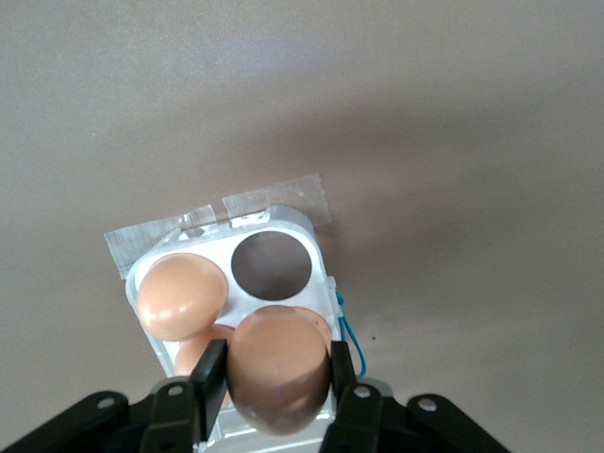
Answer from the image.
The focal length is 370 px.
range to the spot at pixel (295, 222) - 190 millimetres
deeper object, the spot at pixel (224, 423) vs the spot at pixel (47, 56) - the spot at pixel (224, 423)
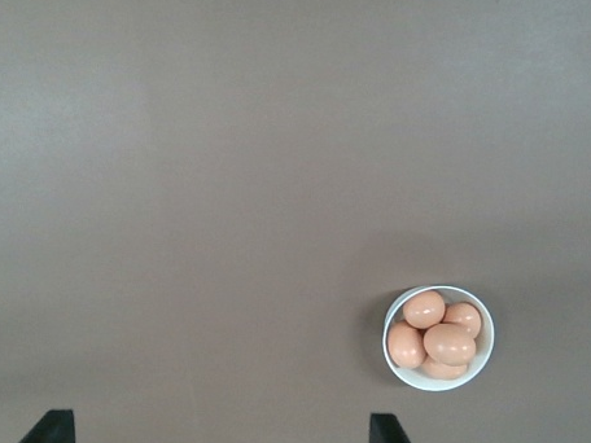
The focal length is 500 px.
range to the spot at pixel (582, 79) - 554 millimetres
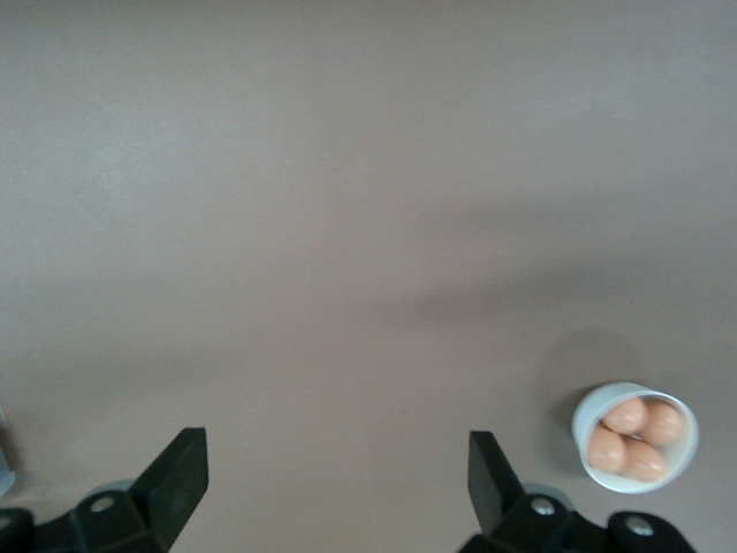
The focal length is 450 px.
range to the spot at pixel (641, 23) - 403 millimetres
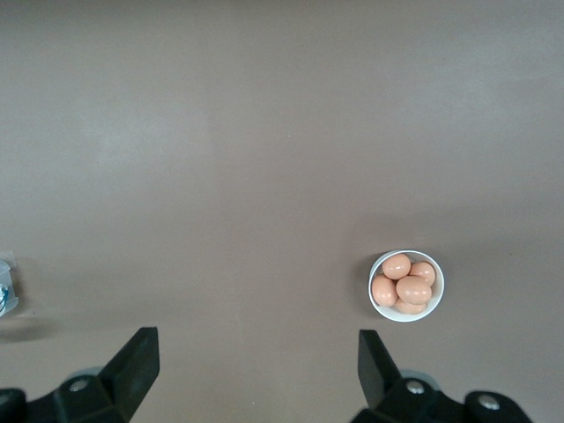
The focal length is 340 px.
range to the spot at pixel (207, 137) - 548 millimetres
